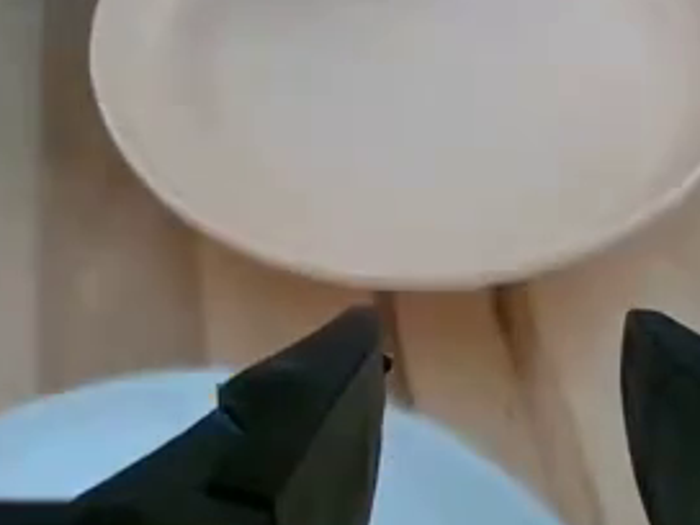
Query: peach plate visible? (Y/N)
Result: Y
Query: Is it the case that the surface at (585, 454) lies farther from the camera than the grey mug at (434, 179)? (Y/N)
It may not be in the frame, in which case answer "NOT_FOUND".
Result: NOT_FOUND
